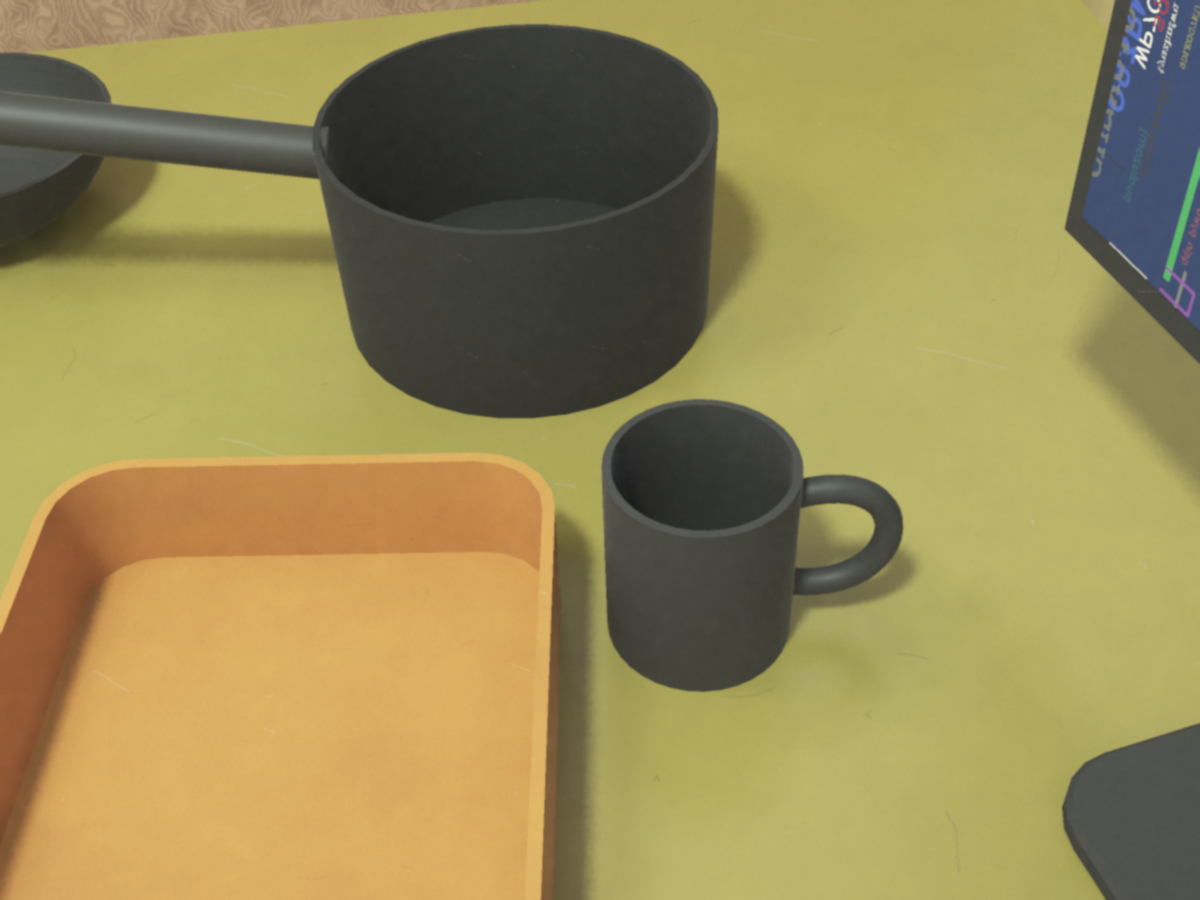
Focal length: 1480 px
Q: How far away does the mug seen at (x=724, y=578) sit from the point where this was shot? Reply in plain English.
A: The mug seen at (x=724, y=578) is at a depth of 47.8 centimeters.
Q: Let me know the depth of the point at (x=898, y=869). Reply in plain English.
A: From the viewpoint of this photo, the point at (x=898, y=869) is 46.3 centimeters away.
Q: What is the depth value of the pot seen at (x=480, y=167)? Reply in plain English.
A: Relative to the camera, the pot seen at (x=480, y=167) sits at a depth of 72.5 centimeters.
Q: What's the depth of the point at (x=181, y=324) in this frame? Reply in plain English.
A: Looking through the camera, the point at (x=181, y=324) is about 68.0 centimeters away.
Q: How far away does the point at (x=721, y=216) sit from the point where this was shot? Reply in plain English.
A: Looking through the camera, the point at (x=721, y=216) is about 73.2 centimeters away.
